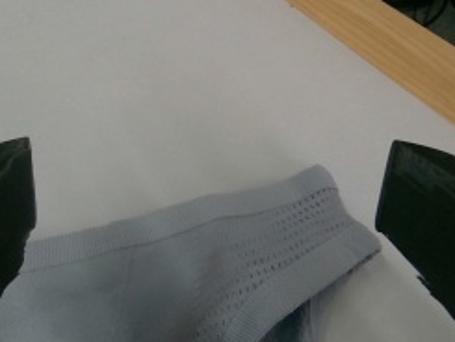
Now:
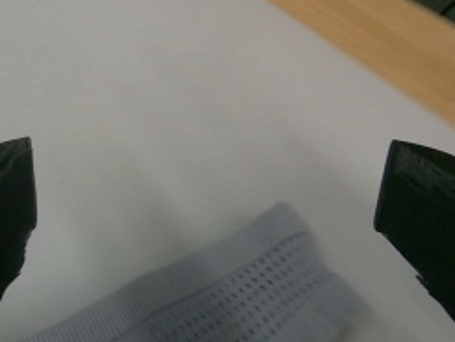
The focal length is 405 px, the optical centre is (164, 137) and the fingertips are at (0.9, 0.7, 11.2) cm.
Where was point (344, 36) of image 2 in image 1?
[371, 55]
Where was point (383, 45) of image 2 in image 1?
[405, 65]
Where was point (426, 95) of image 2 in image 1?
[439, 110]
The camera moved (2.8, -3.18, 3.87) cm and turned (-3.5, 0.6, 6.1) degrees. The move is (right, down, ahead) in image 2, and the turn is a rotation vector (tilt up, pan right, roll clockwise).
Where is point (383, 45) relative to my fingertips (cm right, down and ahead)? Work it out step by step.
In image 1: (405, 65)
Lens distortion: small
Without the rotation = (405, 65) rotated by (3.5, -0.6, -6.1) degrees = (392, 14)
Disparity in y = 14 − 45 = -31 px
Pixels from centre = 14 − 137 = -123 px
Depth = (focal length × move down − pixels from centre × move ahead) ÷ disparity = (405 × (-3.18) − (-123) × 3.87) ÷ (-31) = (-1287.9 − (-476.01)) ÷ (-31) = -811.89 ÷ (-31) = 26.2 cm
Right of the camera = (x − centre x) × depth ÷ focal length = (383 − 164) × 26.2 ÷ 405 = 14.2 cm
Down from the camera = (y − centre y) × depth ÷ focal length = (45 − 137) × 26.2 ÷ 405 = -6.0 cm
From the fingertips = (right, down, depth) − fingertips = (14.2, -6.0, 26.2) − (0.9, 0.7, 11.2) = (13.3, -6.7, 15.0) cm
Is that point where the fingertips would close? no
